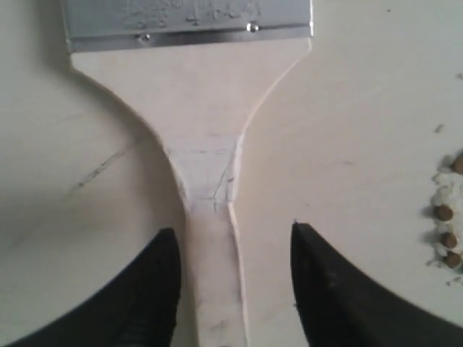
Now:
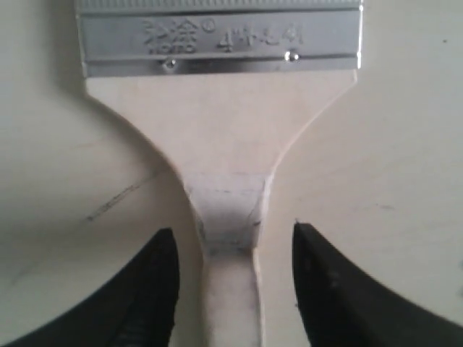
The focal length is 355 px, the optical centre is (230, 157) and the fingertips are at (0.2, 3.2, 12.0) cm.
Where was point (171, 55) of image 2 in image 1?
[146, 30]
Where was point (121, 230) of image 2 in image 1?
[109, 194]
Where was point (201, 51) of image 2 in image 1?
[172, 25]
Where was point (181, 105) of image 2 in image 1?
[158, 75]
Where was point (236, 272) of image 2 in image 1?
[215, 224]
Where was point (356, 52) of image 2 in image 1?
[309, 22]
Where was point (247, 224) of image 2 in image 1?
[222, 180]
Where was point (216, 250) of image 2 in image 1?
[196, 205]
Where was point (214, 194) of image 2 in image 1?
[192, 154]
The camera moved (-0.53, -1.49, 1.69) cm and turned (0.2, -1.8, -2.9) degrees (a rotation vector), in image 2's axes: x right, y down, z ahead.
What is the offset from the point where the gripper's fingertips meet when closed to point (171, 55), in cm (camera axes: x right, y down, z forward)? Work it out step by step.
Match in image 1: (146, 30)
Lens distortion: small
Without the rotation = (146, 30) rotated by (-0.2, 1.8, 2.9) degrees = (164, 28)
Shift in y = 28 - 55 = -27 px
Pixels from centre = 28 - 157 = -129 px
Depth = (focal length * move down - pixels from centre * move ahead) / shift = (355 * (-1.49) - (-129) * 1.69) / (-27) = (-528.95 - (-218.01)) / (-27) = -310.94 / (-27) = 11.5 cm
Right of the camera = (x - centre x) * depth / focal length = (171 - 230) * 11.5 / 355 = -1.9 cm
Down from the camera = (y - centre y) * depth / focal length = (55 - 157) * 11.5 / 355 = -3.3 cm
Offset = (right, down, depth) - fingertips = (-1.9, -3.3, 11.5) - (0.2, 3.2, 12.0) = (-2.1, -6.5, -0.5) cm
Would the fingertips close on that exact spot? no
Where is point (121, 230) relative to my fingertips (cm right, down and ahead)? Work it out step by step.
Match in image 1: (109, 194)
Lens distortion: small
Without the rotation = (109, 194) rotated by (-0.2, 1.8, 2.9) degrees = (120, 189)
Shift in y = 189 - 230 = -41 px
Pixels from centre = 189 - 157 = 32 px
Depth = (focal length * move down - pixels from centre * move ahead) / shift = (355 * (-1.49) - 32 * 1.69) / (-41) = (-528.95 - 54.08) / (-41) = -583.03 / (-41) = 14.2 cm
Right of the camera = (x - centre x) * depth / focal length = (121 - 230) * 14.2 / 355 = -4.4 cm
Down from the camera = (y - centre y) * depth / focal length = (230 - 157) * 14.2 / 355 = 2.9 cm
Offset = (right, down, depth) - fingertips = (-4.4, 2.9, 14.2) - (0.2, 3.2, 12.0) = (-4.6, -0.3, 2.2) cm
Would the fingertips close on that exact spot? no
